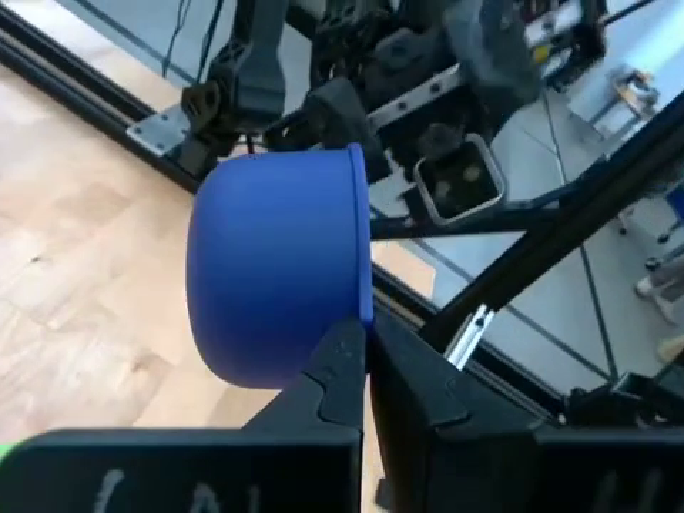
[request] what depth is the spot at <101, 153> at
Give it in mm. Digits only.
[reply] 507
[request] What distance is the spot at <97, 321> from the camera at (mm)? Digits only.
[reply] 380
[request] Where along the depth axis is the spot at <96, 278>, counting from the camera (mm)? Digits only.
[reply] 405
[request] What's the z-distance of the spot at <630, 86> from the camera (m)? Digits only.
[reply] 5.21
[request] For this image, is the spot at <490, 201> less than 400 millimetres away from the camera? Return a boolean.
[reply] True
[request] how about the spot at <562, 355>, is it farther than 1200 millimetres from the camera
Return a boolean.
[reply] True
